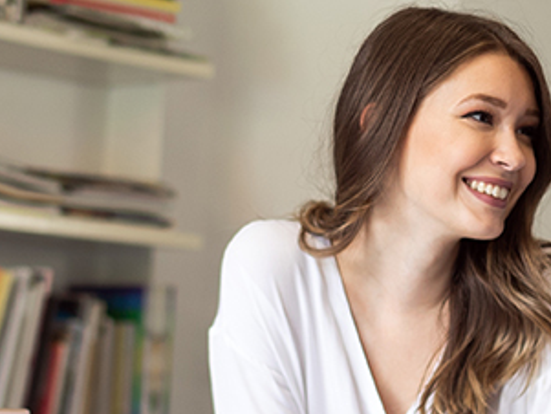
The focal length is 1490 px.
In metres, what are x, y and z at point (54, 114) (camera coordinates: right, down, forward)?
(-0.47, -0.20, 3.20)

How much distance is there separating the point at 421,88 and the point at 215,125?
1701 mm

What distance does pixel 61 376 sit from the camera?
113 inches

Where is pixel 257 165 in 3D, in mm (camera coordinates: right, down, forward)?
(-41, -93, 3374)

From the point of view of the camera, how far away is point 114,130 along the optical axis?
3.26m

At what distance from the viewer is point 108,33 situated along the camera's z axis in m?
2.93

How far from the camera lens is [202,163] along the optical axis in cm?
339

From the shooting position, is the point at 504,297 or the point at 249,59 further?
the point at 249,59

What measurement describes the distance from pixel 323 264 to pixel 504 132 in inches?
10.4

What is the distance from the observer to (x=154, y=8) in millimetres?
3002

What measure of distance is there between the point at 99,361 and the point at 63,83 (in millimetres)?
636

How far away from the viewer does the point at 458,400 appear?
5.50 ft

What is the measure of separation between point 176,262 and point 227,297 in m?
1.57

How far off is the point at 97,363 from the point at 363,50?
4.37ft

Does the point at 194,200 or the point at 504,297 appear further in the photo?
the point at 194,200

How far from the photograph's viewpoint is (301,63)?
3330 millimetres

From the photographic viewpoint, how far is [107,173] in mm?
3286

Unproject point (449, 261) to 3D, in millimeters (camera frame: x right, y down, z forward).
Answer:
(211, 65, 1797)

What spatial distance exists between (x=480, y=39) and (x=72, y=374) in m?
1.40

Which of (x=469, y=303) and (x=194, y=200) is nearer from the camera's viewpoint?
(x=469, y=303)

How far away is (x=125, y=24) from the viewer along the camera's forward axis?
2.95m
